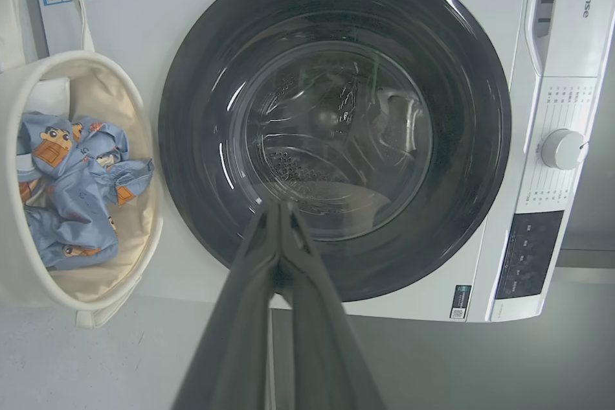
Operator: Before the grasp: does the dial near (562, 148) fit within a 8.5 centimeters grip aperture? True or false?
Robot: true
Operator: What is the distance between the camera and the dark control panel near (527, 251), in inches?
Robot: 18.2
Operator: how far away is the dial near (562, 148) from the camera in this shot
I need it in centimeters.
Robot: 39.5
